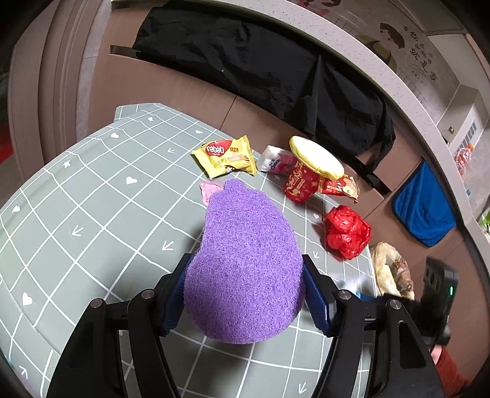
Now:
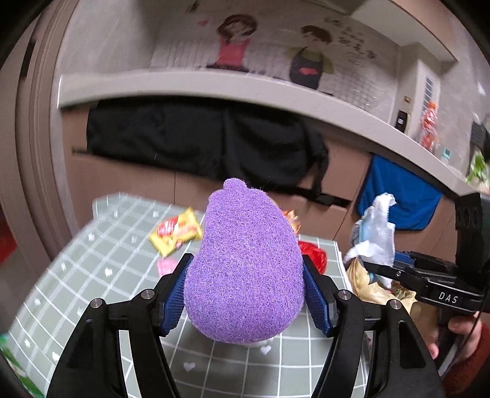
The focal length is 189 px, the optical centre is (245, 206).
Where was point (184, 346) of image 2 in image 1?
hidden
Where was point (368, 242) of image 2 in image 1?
moved
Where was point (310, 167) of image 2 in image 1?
[374, 144]
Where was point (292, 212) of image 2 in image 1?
[350, 176]
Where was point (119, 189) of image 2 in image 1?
[155, 100]
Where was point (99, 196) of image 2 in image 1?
[127, 103]
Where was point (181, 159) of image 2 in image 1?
[253, 83]
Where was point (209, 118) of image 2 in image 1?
[300, 56]
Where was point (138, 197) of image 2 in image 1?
[178, 112]
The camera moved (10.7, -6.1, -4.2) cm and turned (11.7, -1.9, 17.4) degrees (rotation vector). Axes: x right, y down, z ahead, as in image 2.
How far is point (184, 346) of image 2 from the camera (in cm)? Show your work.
In image 1: hidden, so can't triangulate
Estimated depth ≈ 19.2 cm
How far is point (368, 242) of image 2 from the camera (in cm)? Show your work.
In image 1: it moved, so can't triangulate
Estimated depth ≈ 15.4 cm
